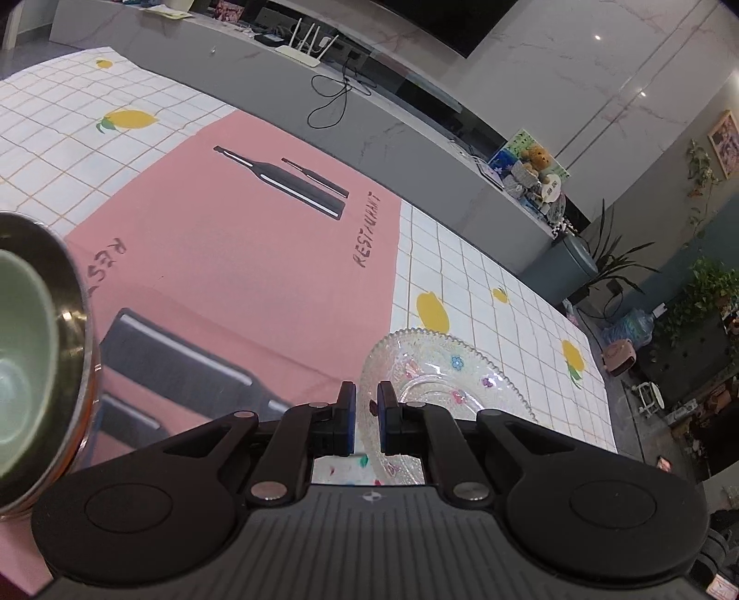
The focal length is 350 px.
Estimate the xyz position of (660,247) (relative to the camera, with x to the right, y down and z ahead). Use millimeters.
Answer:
(1919, -410, 1655)

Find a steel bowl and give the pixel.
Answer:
(69, 304)

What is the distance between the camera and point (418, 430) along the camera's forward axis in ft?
0.329

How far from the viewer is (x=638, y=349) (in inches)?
77.90

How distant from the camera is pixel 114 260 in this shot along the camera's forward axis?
20.4cm

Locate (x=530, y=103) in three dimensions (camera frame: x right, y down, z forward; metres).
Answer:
(0.760, -0.979, 1.304)

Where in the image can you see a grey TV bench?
(370,119)

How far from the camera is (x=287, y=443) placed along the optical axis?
0.079 meters

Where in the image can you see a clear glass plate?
(444, 369)

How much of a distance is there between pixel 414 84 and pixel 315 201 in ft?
4.490

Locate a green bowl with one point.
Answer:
[19, 369]

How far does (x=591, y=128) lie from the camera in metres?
1.307

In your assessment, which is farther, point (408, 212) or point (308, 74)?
point (308, 74)

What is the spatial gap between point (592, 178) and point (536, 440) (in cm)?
197.8

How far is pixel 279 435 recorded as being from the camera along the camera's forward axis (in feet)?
0.272

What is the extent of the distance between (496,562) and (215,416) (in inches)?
7.64

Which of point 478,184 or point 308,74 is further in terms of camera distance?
point 478,184

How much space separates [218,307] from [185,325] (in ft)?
0.101

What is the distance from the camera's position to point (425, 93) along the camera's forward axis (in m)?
1.387

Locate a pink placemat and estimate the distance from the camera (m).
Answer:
(240, 258), 0.277 m

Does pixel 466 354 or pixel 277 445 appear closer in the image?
pixel 277 445

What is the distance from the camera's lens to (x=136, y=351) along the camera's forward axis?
18.4 centimetres
